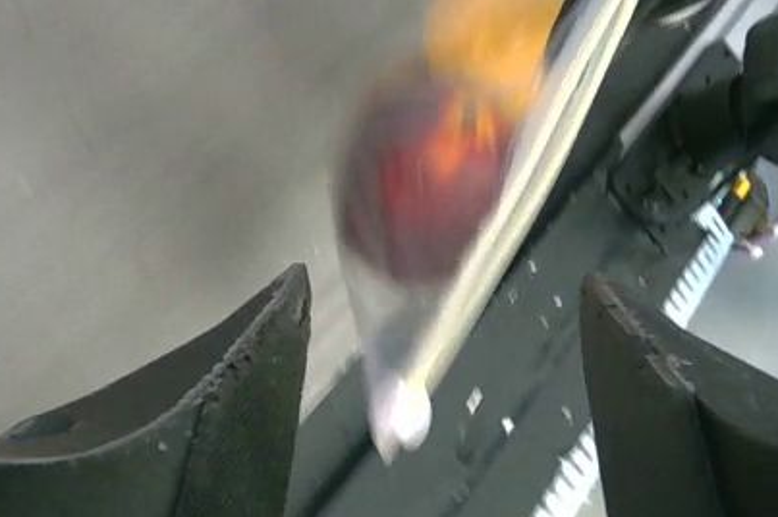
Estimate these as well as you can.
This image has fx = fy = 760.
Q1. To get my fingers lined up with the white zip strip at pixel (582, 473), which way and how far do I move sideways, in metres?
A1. right 0.073 m

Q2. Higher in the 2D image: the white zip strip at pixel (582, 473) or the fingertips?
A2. the fingertips

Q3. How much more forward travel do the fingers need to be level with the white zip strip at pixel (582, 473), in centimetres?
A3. 8.2 cm

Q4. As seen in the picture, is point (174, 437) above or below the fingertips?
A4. below

